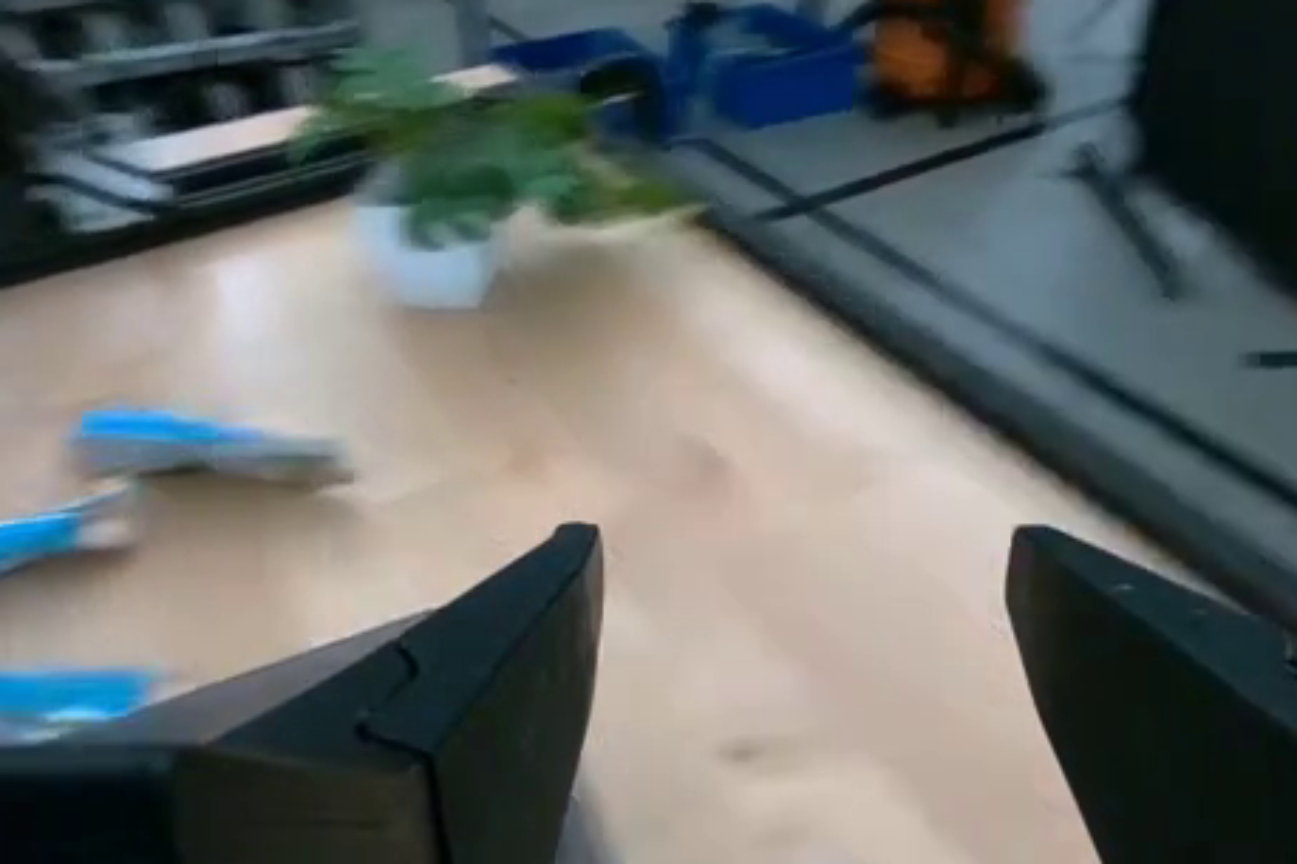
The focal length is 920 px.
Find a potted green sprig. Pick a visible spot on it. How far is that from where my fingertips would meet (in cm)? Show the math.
Where the fingertips would meet: pixel (808, 560), depth ≈ 10.9 cm
Potted green sprig: pixel (480, 157), depth ≈ 42.9 cm
Ahead = object depth - fingertip depth = 42.9 - 10.9 = 32.0 cm
Right of the fingertips ≈ -12.3 cm
Down from the fingertips ≈ -13.4 cm
Straight-line distance = √(ahead² + right² + down²) = √(32.0² + (-12.3)² + (-13.4)²) = 36.8 cm
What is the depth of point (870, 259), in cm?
210.4
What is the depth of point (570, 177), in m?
0.443
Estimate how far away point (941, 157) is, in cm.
251.5
